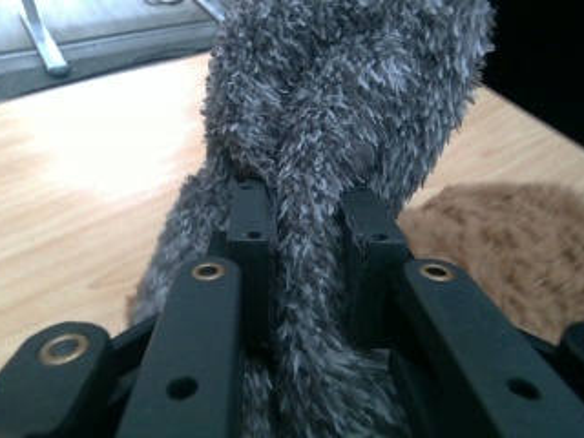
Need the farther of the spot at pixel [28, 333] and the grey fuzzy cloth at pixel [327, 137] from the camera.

spot at pixel [28, 333]

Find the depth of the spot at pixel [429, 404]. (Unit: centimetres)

6.6

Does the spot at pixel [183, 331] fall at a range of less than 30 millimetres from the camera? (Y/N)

N.

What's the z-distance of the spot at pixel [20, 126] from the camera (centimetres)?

32.1

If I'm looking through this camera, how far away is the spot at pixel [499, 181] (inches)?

14.9

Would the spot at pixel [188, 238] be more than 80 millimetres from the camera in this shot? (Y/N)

Y.

